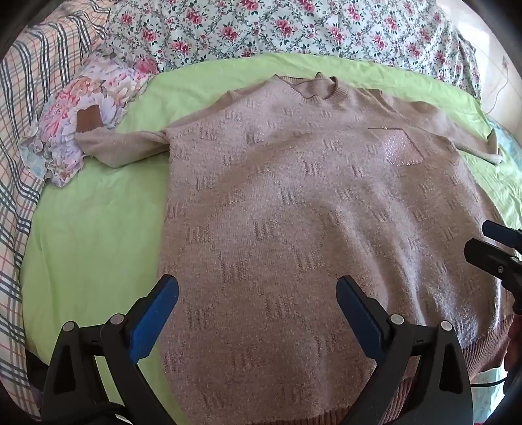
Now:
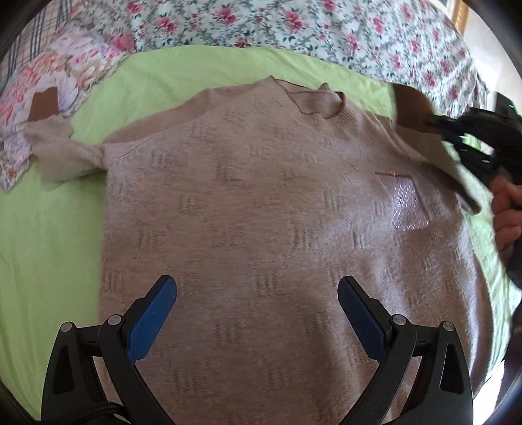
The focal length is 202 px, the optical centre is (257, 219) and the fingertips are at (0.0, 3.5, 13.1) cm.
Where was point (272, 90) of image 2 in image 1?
[278, 85]
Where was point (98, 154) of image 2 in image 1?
[159, 134]
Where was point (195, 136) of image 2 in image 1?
[228, 117]
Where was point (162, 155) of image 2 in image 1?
[208, 130]
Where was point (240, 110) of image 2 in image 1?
[256, 99]
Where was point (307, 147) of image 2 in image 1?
[310, 118]
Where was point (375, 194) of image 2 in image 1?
[367, 139]
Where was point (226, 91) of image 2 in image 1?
[244, 91]
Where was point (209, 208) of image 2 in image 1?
[244, 159]
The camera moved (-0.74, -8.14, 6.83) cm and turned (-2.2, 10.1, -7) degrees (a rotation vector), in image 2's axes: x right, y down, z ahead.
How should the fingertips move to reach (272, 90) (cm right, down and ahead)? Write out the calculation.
Match in image 1: (278, 85)
Lens distortion: too large to triangulate
Estimated depth: about 26.5 cm
Right of the camera: about 2.2 cm
Down from the camera: about -19.7 cm
Offset = (right, down, depth) - fingertips = (2.2, -19.7, 26.5) - (0.0, 3.5, 13.1) = (2.2, -23.2, 13.4) cm
Would the fingertips close on that exact spot? no
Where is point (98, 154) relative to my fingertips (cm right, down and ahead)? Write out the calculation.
Match in image 1: (159, 134)
Lens distortion: too large to triangulate
Estimated depth: about 14.0 cm
Right of the camera: about -15.2 cm
Down from the camera: about -6.2 cm
Offset = (right, down, depth) - fingertips = (-15.2, -6.2, 14.0) - (0.0, 3.5, 13.1) = (-15.2, -9.7, 0.9) cm
Would the fingertips close on that exact spot? no
